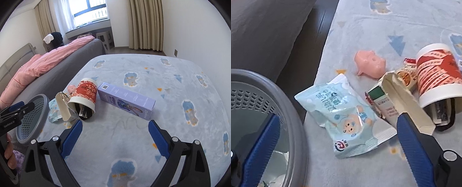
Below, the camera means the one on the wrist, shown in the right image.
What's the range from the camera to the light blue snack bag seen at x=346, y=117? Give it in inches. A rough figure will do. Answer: 8
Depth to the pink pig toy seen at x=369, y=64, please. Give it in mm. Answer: 262
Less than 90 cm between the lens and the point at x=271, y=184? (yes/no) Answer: yes
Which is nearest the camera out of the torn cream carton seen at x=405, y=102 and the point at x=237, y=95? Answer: torn cream carton seen at x=405, y=102
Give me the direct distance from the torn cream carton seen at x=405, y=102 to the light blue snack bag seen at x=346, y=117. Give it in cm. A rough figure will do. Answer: 7
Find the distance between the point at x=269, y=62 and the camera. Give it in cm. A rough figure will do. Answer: 52
